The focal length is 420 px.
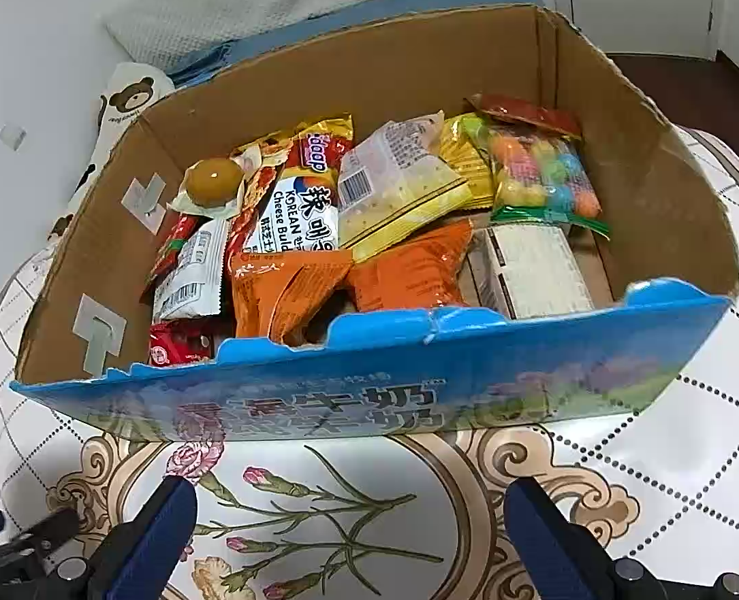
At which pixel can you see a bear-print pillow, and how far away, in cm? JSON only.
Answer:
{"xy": [127, 101], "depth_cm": 113.4}

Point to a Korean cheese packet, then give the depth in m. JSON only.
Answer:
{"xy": [300, 217], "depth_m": 0.283}

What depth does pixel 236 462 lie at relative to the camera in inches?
9.37

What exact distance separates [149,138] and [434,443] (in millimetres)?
345

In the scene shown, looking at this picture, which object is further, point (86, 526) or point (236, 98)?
point (236, 98)

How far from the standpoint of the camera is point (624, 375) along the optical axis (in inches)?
5.84

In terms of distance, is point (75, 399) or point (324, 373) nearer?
point (324, 373)

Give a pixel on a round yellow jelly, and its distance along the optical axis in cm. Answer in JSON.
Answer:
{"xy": [212, 179], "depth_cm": 29.5}

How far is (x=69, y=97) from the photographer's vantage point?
3.438 ft

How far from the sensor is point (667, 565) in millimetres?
143

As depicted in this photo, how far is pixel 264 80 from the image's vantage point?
307mm

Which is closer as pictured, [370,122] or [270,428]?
[270,428]

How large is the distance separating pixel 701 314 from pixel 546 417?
10.7 cm

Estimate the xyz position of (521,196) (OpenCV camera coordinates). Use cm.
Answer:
(9.1, -6.4, 23.6)

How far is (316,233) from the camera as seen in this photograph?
27.9 centimetres

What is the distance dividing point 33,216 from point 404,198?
1207mm

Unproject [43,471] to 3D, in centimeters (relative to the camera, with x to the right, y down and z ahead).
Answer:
(-30.0, 14.5, 27.2)

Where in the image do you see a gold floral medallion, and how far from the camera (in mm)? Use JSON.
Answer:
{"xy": [344, 558], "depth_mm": 197}

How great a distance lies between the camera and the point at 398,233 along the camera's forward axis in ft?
0.836

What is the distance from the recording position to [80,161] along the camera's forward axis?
1.096 m

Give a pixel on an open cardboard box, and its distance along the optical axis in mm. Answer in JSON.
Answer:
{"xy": [658, 169], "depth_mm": 160}

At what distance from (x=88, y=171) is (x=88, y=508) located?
118.7 cm
